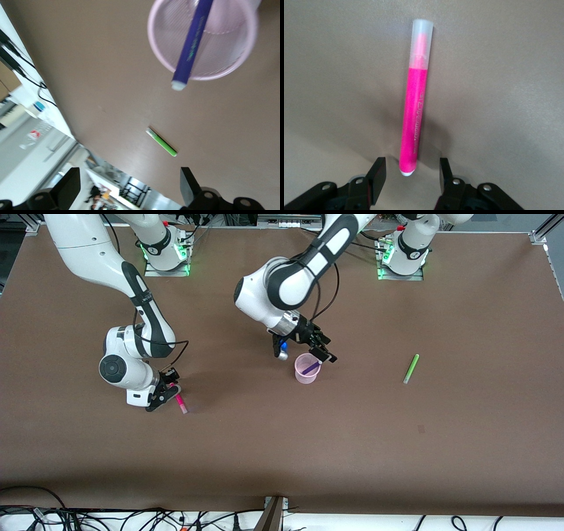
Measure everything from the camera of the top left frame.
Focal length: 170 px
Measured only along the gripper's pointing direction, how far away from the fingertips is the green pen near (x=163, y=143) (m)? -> The green pen near (x=163, y=143) is 0.349 m ahead.
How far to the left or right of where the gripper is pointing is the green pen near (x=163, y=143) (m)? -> 0.076 m to the right.
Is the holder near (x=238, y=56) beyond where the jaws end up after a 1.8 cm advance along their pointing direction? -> No
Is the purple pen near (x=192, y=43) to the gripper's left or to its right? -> For the purple pen near (x=192, y=43), it's right.
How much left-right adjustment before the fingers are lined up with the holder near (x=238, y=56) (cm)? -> Something like 10.4 cm to the right.
